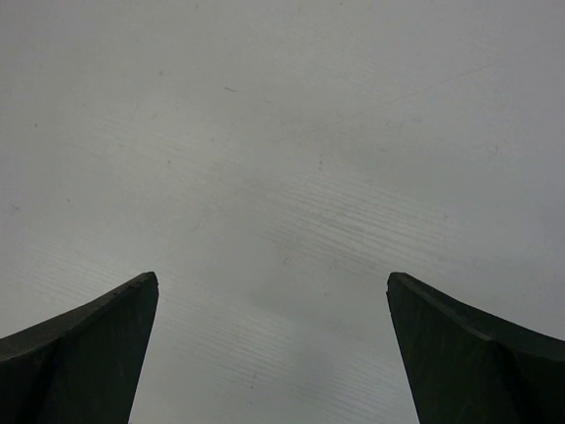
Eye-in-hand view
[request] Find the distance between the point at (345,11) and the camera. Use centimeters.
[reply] 31.7 cm
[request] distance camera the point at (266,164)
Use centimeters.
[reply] 30.3 cm
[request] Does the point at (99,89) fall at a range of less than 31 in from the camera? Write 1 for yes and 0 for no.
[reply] 1
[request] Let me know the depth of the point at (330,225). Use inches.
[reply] 11.5 in
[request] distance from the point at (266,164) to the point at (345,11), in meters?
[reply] 0.142 m
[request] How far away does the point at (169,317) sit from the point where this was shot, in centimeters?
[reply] 29.2 cm
